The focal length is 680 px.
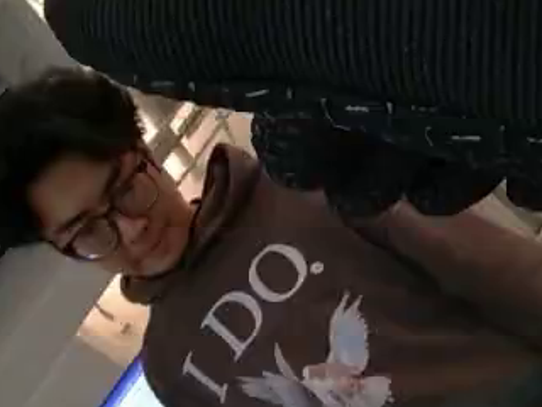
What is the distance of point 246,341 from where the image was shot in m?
0.676

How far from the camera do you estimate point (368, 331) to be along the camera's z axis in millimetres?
641

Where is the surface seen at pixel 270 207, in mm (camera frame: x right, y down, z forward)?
(1, 5, 710)

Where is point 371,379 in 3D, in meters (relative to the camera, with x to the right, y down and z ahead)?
(0.095, 0.166, 0.629)

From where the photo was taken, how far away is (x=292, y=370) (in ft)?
2.144

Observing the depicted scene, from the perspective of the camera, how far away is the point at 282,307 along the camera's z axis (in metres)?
0.669

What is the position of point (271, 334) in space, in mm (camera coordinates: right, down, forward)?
(1, 129, 667)

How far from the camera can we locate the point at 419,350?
0.626 m

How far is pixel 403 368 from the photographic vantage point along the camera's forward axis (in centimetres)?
62.5

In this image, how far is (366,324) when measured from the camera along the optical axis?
642mm

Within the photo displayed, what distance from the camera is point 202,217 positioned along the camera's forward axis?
710 mm

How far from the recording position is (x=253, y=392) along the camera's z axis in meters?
0.669
